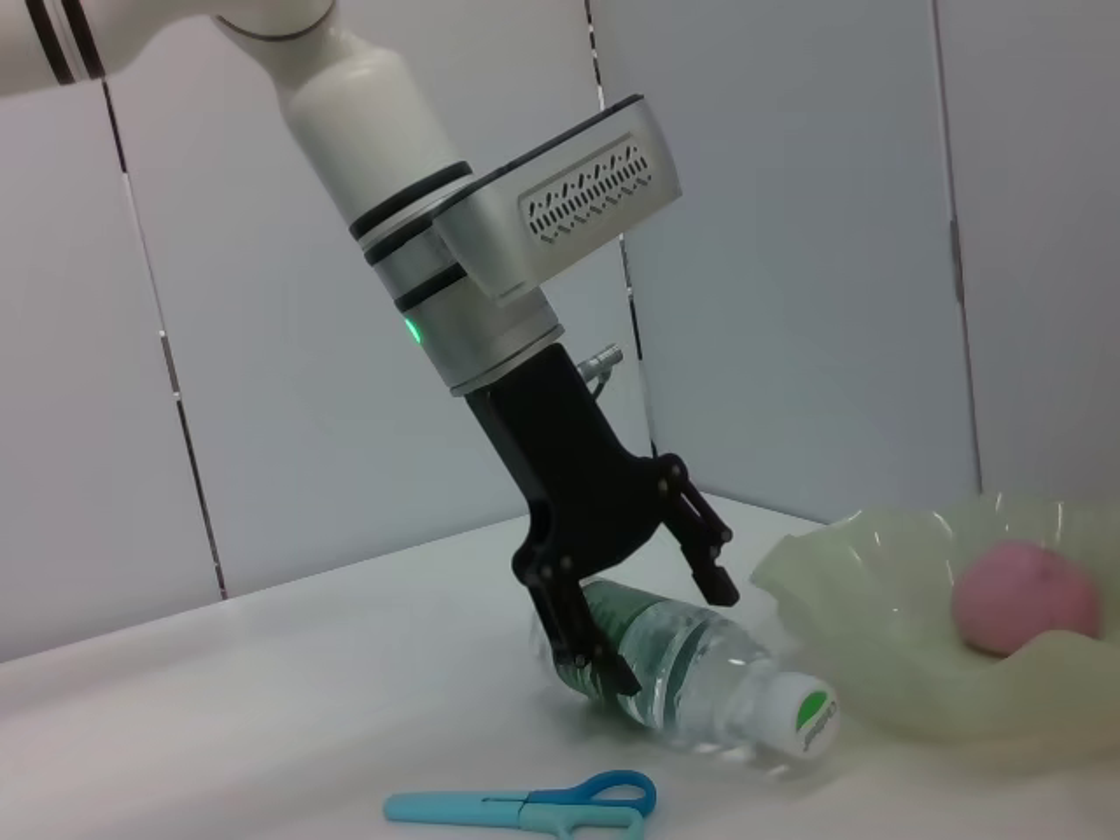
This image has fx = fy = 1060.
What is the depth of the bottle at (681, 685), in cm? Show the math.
Actual span ≈ 6.1 cm
Opposite edges: (658, 731), (718, 614)
Apparent span = √((718 − 658)² + (731 − 614)²) = 131 px
Depth = focal length × actual span / apparent span = 1060 × 6.1 / 131 = 49.4 cm
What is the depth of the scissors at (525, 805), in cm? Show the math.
Actual span ≈ 12.3 cm
Opposite edges: (384, 805), (653, 805)
Apparent span = 653 − 384 = 269 px
Depth = focal length × actual span / apparent span = 1060 × 12.3 / 269 = 48.5 cm
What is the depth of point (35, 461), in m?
0.791
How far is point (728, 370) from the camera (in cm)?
86.5
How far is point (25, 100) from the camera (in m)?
0.758
